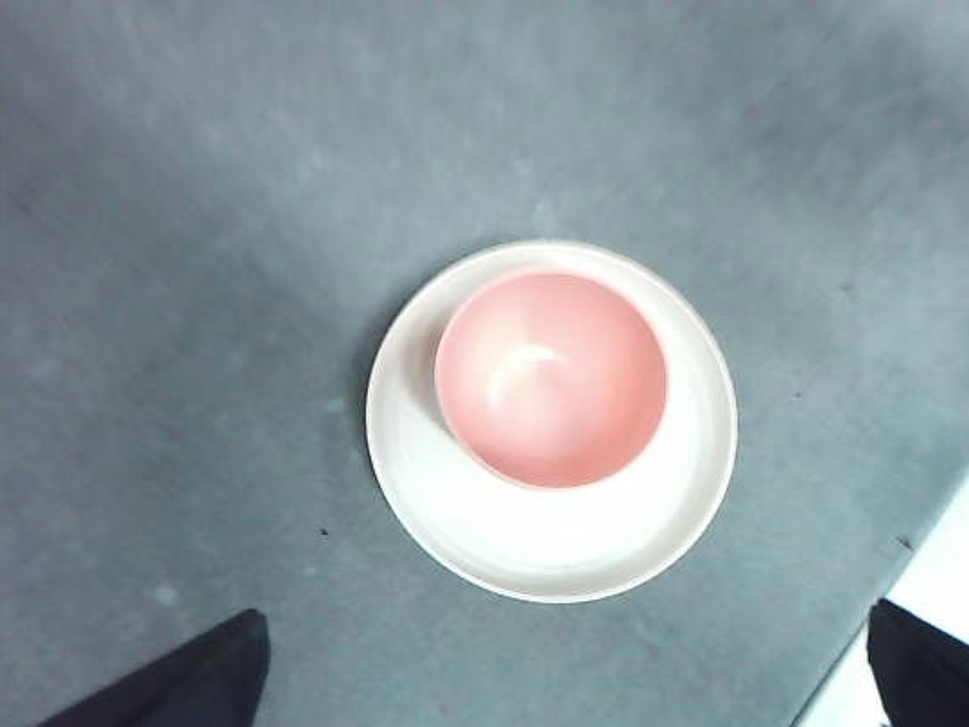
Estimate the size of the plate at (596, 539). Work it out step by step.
True size ~ 20.1 cm
Edge pixels: (366, 421), (736, 421)
Size in the image = 736 - 366 = 370 px
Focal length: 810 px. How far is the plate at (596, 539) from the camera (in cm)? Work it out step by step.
Distance from the camera = focal length * true size / size in the image = 810 * 20.1 / 370 = 44.0 cm
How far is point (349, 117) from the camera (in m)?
0.49
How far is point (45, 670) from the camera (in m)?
0.39
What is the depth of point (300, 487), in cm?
43.2
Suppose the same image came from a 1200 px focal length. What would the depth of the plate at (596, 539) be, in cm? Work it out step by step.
Distance from the camera = focal length * true size / size in the image = 1200 * 20.1 / 370 = 65.2 cm
